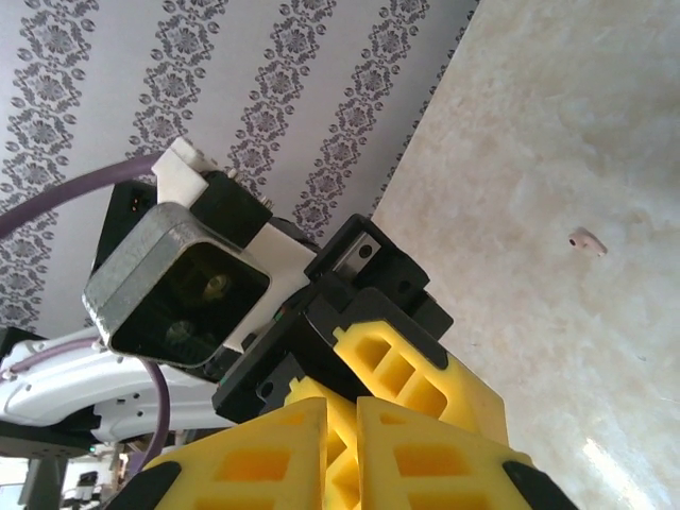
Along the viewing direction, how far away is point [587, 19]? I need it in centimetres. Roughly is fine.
41
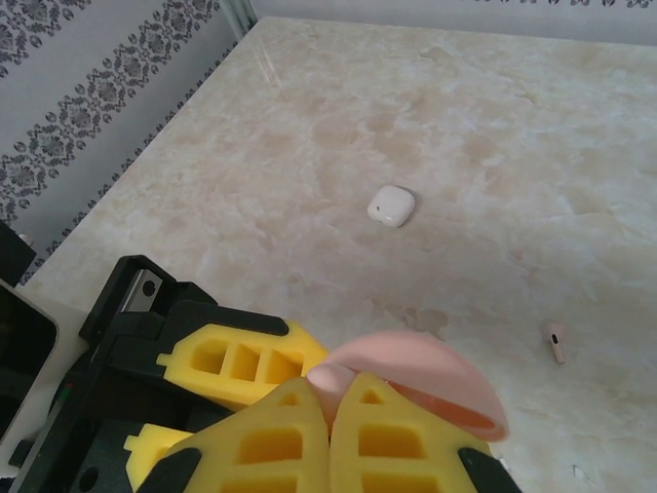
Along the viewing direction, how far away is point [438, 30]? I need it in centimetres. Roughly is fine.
60
